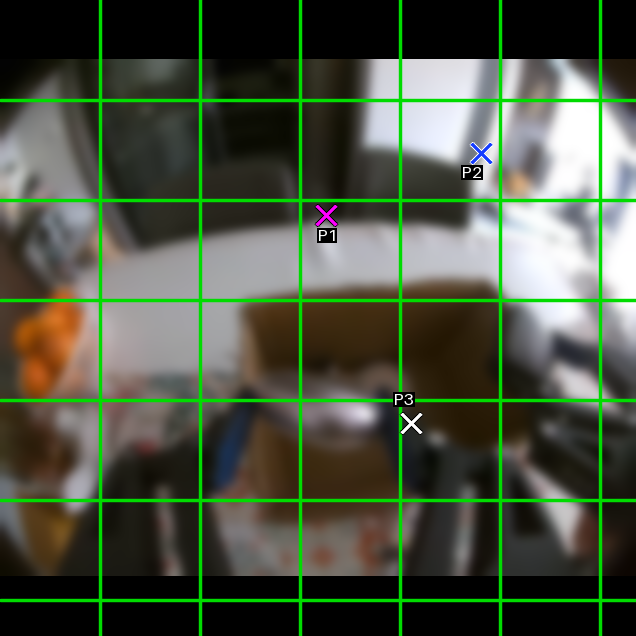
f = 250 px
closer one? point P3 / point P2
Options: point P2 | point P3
point P3
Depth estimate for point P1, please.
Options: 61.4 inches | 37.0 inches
61.4 inches
